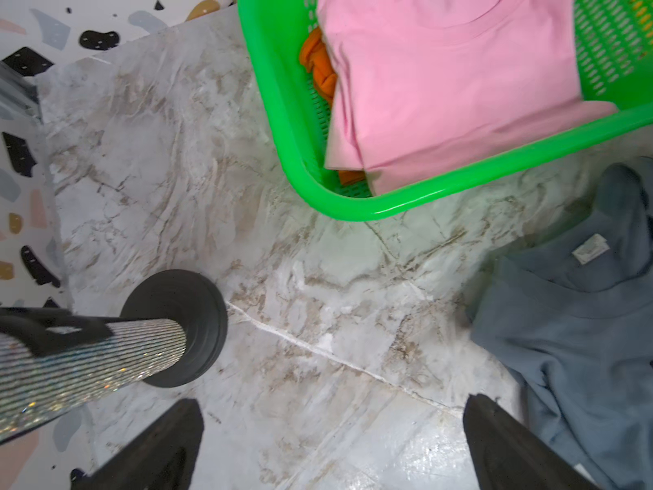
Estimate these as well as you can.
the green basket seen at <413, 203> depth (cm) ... 20.6
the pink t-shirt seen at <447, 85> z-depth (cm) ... 28.1
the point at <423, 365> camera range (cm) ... 26.8
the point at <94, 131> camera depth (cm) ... 35.5
